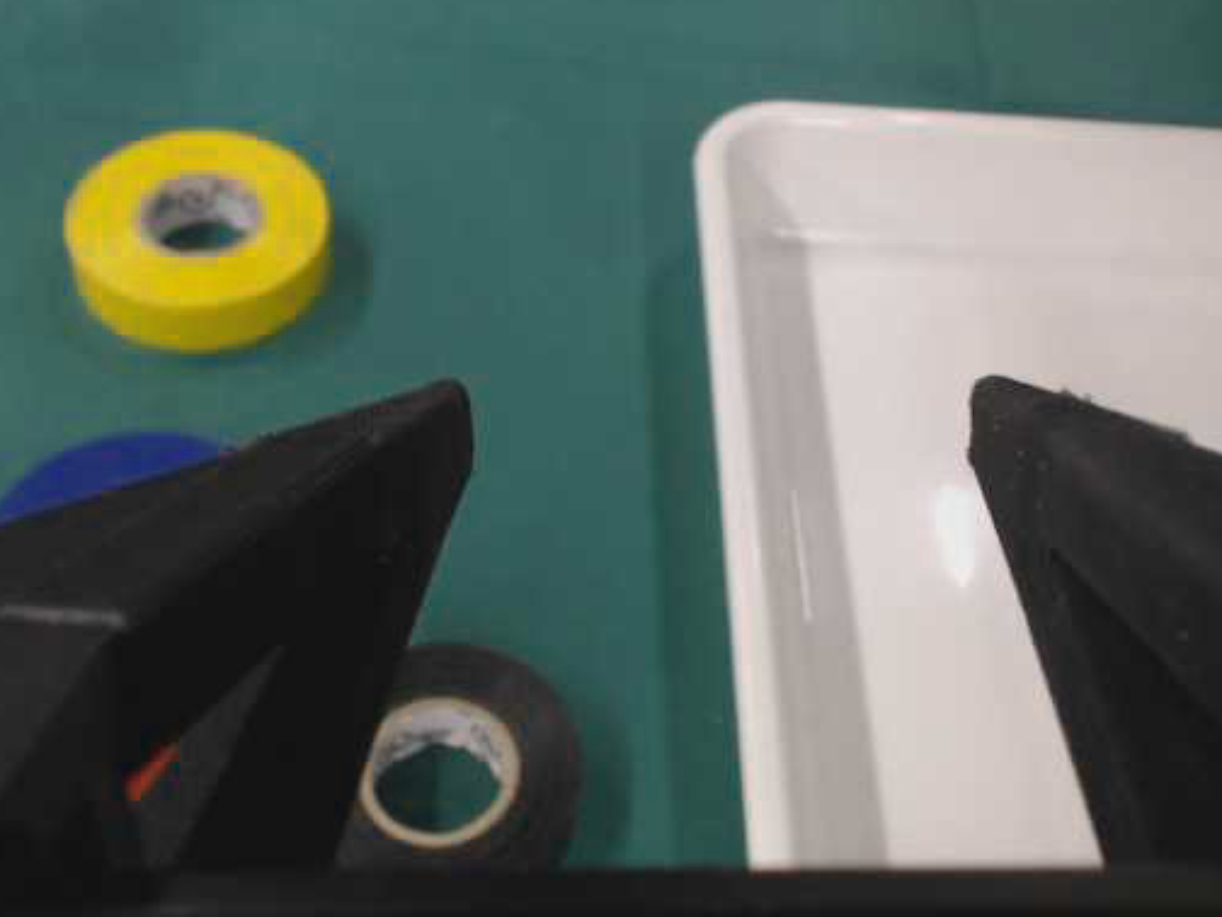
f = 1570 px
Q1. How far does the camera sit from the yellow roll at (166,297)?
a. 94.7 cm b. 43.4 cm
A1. b.

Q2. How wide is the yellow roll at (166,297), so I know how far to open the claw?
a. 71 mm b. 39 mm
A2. a.

